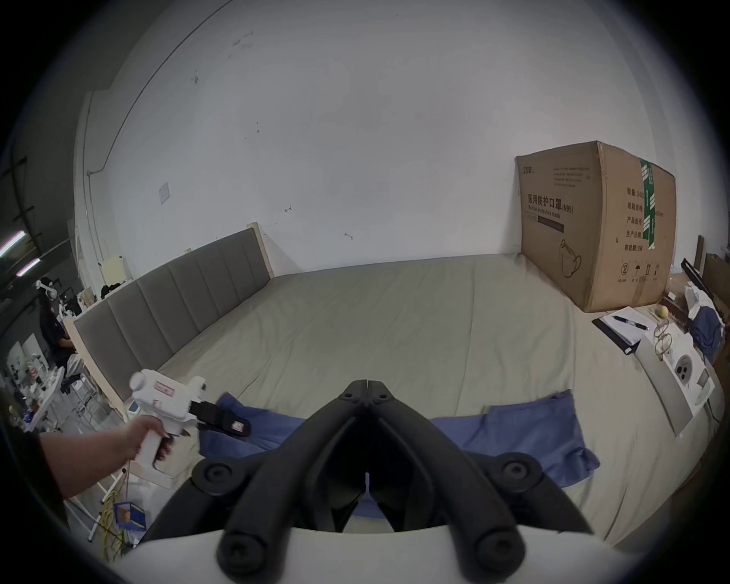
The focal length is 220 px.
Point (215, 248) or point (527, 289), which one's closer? point (527, 289)
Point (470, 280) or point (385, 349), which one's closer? point (385, 349)
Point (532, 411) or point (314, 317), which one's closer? point (532, 411)
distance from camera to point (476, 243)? 100.1 centimeters
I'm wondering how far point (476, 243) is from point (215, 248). 134.1 centimeters
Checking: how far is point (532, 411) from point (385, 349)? 35.6 centimeters
